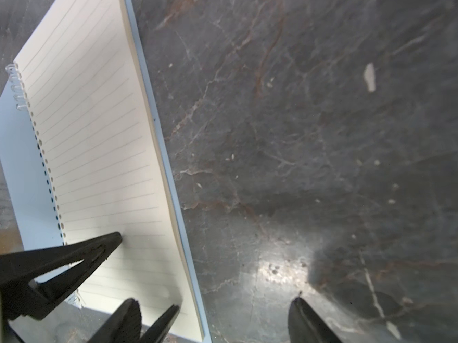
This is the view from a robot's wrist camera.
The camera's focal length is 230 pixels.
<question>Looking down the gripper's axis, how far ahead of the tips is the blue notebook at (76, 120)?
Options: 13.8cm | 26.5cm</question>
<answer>13.8cm</answer>
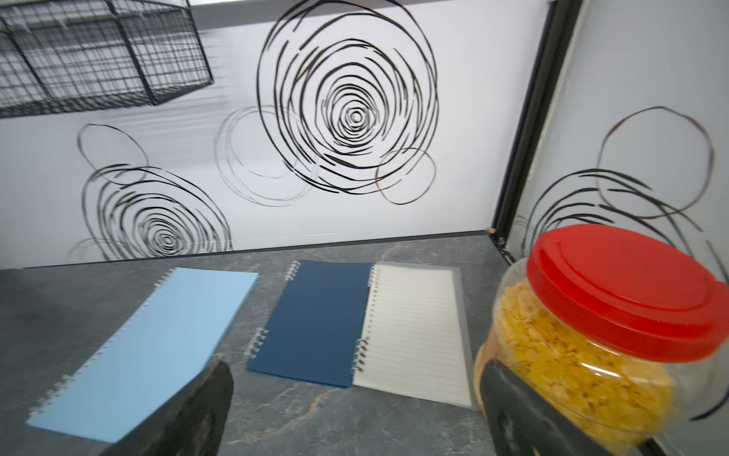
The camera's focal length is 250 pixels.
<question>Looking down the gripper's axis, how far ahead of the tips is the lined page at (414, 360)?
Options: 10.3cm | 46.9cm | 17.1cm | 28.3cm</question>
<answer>17.1cm</answer>
